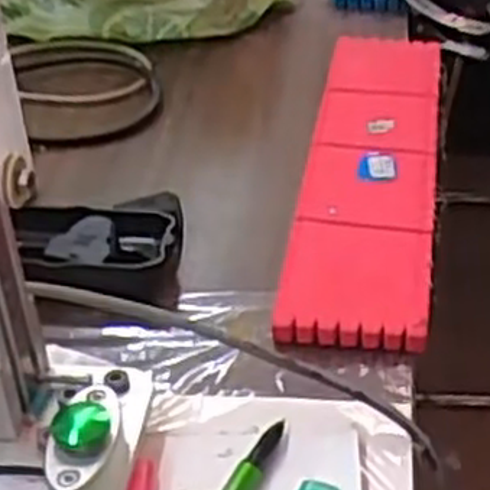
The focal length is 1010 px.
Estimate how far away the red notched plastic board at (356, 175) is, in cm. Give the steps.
Edge pixels: (372, 37), (348, 348)
Physical size ≈ 20.6 cm
Size in pixels = √((372 - 348)² + (348 - 37)²) = 312 px
Distance from the camera = focal length × physical size / size in pixels = 1010 × 20.6 / 312 = 66.7 cm
